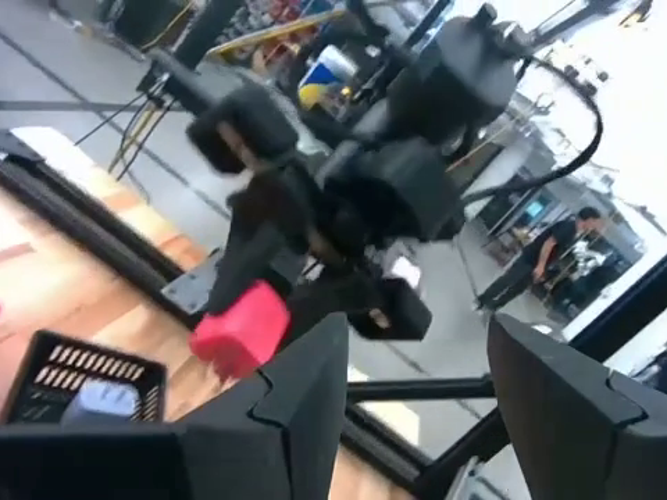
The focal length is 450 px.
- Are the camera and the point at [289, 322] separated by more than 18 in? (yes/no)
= no
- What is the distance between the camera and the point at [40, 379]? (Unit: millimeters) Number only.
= 410
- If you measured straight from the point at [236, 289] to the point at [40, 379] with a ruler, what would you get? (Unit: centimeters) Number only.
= 28.5
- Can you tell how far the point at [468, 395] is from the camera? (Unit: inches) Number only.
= 21.5
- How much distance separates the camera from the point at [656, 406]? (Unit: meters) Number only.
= 0.058
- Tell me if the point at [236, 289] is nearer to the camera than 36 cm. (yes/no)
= yes
